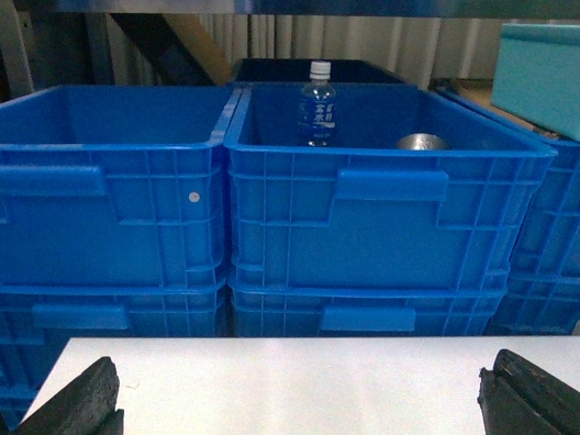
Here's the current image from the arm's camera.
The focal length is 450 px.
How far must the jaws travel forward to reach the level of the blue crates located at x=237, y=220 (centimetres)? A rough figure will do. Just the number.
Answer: 34
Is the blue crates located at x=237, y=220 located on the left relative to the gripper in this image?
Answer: Yes
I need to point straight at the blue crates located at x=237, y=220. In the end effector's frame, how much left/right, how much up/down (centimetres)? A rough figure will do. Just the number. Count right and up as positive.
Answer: [-3, -11]
